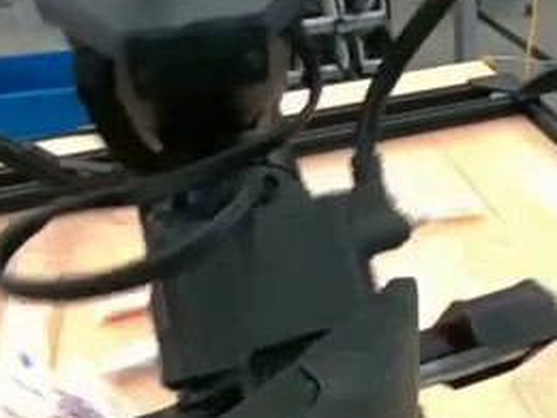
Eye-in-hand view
The z-distance from the camera to the point at (125, 26) is 168 mm.
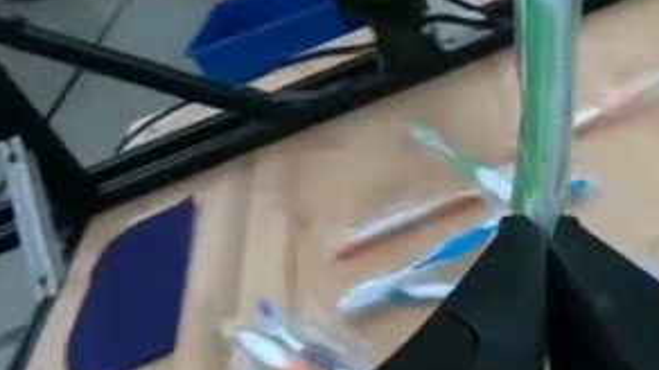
The z-distance from the camera to the point at (436, 84) is 684 mm.
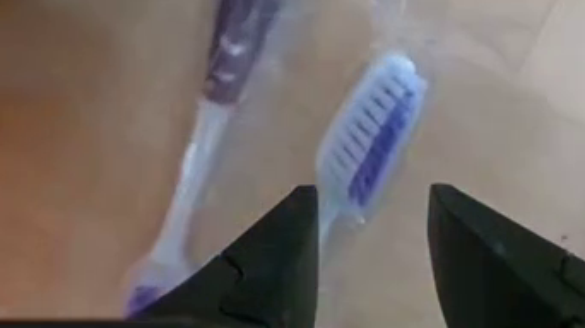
The z-distance from the camera to the point at (541, 313) is 63 mm.
